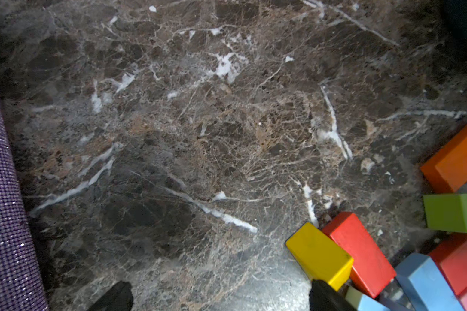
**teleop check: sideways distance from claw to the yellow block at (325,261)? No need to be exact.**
right by 8 cm

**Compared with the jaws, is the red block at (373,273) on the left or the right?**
right

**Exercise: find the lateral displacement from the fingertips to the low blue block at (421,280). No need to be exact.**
right by 17 cm

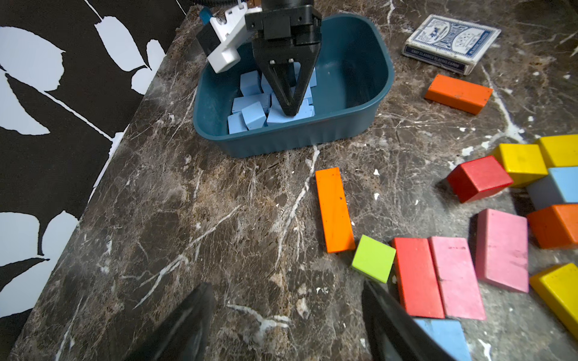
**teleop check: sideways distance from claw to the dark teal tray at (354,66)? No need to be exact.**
right by 11 cm

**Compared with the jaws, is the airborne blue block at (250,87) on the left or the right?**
left

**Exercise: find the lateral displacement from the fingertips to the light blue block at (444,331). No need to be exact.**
right by 13 cm

